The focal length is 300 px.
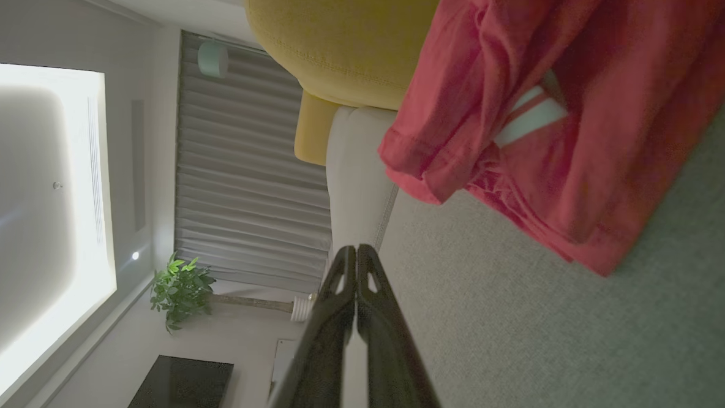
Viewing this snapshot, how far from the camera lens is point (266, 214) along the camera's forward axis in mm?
4023

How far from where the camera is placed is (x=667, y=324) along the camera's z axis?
0.351 feet

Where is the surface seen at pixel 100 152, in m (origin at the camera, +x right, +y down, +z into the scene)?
(-2.452, -0.483, 2.734)

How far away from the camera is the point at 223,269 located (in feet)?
13.75

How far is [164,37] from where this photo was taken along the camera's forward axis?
10.809 ft

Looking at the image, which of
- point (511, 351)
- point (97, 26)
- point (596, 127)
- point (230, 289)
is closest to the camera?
point (596, 127)

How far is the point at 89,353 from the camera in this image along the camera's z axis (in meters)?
2.63

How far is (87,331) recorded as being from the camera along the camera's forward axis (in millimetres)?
2781

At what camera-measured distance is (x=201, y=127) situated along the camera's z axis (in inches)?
143.12

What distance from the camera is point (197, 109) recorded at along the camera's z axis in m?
3.58

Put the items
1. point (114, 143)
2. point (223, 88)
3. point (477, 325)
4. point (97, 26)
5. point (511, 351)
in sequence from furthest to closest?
point (223, 88) > point (114, 143) > point (97, 26) > point (477, 325) > point (511, 351)

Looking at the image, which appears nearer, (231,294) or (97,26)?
(97,26)

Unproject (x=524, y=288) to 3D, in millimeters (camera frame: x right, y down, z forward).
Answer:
(92, 48, 170)

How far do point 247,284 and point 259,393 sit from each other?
1.90m

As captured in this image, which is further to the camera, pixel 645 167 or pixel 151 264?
pixel 151 264

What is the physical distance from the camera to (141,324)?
315.7 centimetres

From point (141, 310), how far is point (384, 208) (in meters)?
3.98

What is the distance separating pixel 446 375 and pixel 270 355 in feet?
11.15

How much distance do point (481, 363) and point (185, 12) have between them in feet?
9.30

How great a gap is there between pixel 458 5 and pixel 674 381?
208 mm

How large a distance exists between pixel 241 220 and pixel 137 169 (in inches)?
51.32

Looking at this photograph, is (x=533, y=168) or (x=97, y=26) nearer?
(x=533, y=168)

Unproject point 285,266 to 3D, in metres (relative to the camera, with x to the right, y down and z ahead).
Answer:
(-1.126, 0.904, 4.293)
